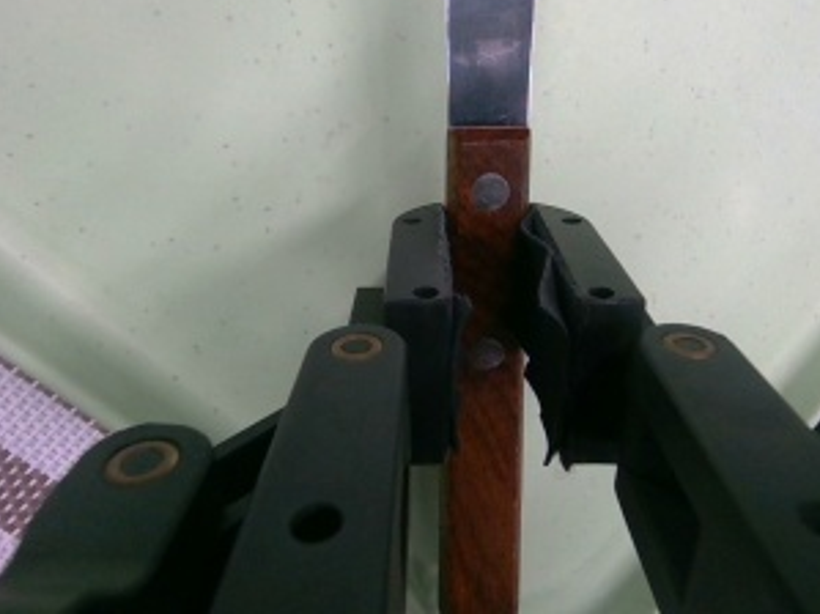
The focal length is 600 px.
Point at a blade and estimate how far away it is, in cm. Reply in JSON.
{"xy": [481, 102], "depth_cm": 9.1}
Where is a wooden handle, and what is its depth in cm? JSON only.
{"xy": [486, 201], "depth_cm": 9.3}
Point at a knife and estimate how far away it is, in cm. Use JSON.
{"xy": [478, 242], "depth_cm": 9.4}
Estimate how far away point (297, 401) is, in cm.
6.4
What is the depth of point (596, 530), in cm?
14.4
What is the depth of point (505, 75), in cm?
9.1
